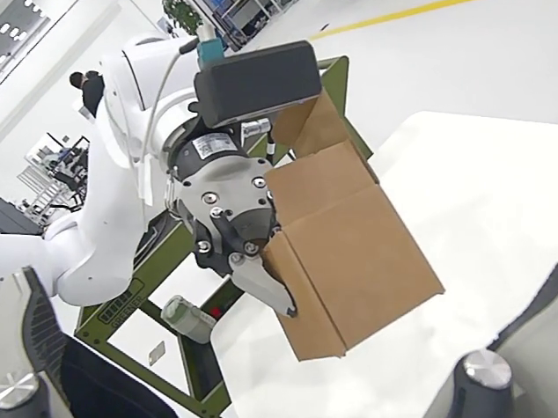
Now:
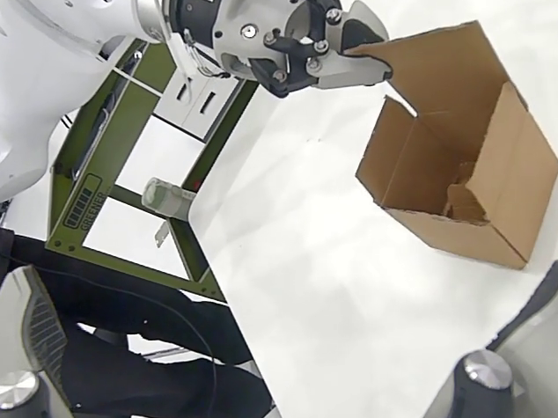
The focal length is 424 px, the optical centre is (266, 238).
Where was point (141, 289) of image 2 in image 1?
[141, 398]
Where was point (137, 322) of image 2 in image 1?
out of view
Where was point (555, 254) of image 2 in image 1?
hidden
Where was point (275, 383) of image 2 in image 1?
out of view
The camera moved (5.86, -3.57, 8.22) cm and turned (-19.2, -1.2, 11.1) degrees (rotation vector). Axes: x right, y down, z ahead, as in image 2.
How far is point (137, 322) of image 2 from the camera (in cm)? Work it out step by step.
Same point in image 1: out of view, so can't triangulate
Depth by eye ≈ 96.7 cm
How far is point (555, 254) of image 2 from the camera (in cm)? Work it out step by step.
Same point in image 1: hidden, so can't triangulate
Depth by eye ≈ 29.1 cm
